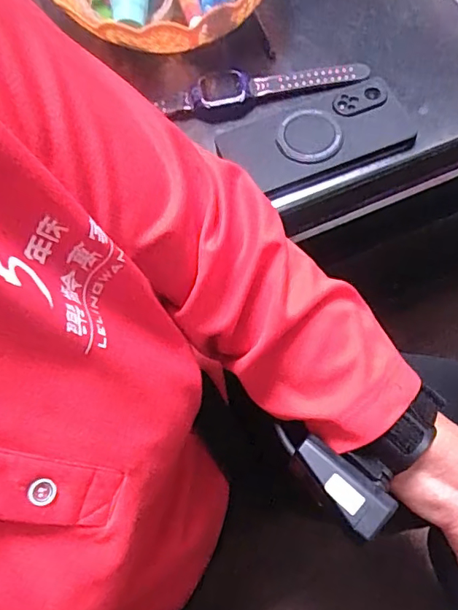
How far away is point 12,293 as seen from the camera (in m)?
0.20

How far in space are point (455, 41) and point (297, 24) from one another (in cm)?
15.9

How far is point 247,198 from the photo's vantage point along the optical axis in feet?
0.95

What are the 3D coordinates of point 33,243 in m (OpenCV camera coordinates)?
(-0.079, -0.024, 0.217)

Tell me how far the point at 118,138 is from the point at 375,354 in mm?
187

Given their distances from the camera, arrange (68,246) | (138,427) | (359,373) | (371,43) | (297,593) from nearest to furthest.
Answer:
(68,246)
(138,427)
(359,373)
(371,43)
(297,593)

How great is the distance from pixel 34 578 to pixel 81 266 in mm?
137

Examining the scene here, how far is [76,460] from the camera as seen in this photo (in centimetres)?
23.2

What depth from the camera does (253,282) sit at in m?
0.28

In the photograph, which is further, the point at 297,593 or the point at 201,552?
the point at 297,593

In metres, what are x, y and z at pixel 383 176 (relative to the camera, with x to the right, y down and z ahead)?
(0.135, -0.110, 0.430)

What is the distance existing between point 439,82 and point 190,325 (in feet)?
1.15

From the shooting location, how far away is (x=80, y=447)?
0.764 ft

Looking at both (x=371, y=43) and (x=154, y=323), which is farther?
(x=371, y=43)

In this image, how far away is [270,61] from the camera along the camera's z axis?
19.55 inches

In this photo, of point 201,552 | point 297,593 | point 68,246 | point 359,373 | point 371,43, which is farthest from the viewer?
point 297,593

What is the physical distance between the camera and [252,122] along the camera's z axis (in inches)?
18.03

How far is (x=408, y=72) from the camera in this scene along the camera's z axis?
46.2 cm

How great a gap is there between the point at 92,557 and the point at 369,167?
0.36 metres

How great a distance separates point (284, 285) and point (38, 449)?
0.15 metres

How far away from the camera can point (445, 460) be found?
11.46 inches

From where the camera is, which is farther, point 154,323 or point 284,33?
point 284,33

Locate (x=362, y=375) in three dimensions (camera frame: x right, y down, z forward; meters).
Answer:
(0.080, 0.042, 0.287)
